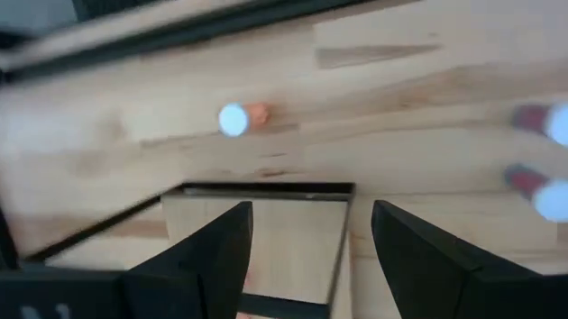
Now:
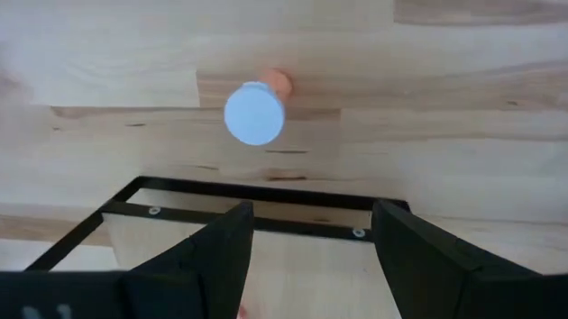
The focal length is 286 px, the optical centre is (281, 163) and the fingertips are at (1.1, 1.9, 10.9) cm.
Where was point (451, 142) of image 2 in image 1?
[372, 137]
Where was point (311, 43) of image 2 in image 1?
[275, 86]
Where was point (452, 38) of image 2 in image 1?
[354, 72]
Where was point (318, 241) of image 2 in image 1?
[293, 203]
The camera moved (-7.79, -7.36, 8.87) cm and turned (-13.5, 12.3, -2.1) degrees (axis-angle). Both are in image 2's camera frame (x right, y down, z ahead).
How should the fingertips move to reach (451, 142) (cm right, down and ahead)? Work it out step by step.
Match in image 1: (372, 137)
Lens distortion: small
Without the rotation = (372, 137) rotated by (13.5, -12.3, 2.1) degrees = (312, 71)
Parallax in x = 312 - 451 = -139 px
Pixels from centre = 312 - 281 = 31 px
Depth = (focal length · move right - pixels from centre · move ahead) / parallax = (286 · (-7.79) - 31 · 8.87) / (-139) = (-2227.94 - 274.97) / (-139) = -2502.91 / (-139) = 18.0 cm
Right of the camera = (x - centre x) · depth / focal length = (451 - 281) · 18.0 / 286 = 10.7 cm
Down from the camera = (y - centre y) · depth / focal length = (142 - 163) · 18.0 / 286 = -1.3 cm
Offset = (right, down, depth) - fingertips = (10.7, -1.3, 18.0) - (1.1, 1.9, 10.9) = (9.6, -3.2, 7.1) cm
Between the fingers? no
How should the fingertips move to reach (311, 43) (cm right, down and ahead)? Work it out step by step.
Match in image 1: (275, 86)
Lens distortion: small
Without the rotation = (275, 86) rotated by (13.5, -12.3, 2.1) degrees = (213, 2)
Parallax in x = 213 - 311 = -98 px
Pixels from centre = 213 - 281 = -68 px
Depth = (focal length · move right - pixels from centre · move ahead) / parallax = (286 · (-7.79) - (-68) · 8.87) / (-98) = (-2227.94 - (-603.16)) / (-98) = -1624.78 / (-98) = 16.6 cm
Right of the camera = (x - centre x) · depth / focal length = (311 - 281) · 16.6 / 286 = 1.7 cm
Down from the camera = (y - centre y) · depth / focal length = (43 - 163) · 16.6 / 286 = -7.0 cm
Offset = (right, down, depth) - fingertips = (1.7, -7.0, 16.6) - (1.1, 1.9, 10.9) = (0.6, -8.9, 5.7) cm
Between the fingers? no
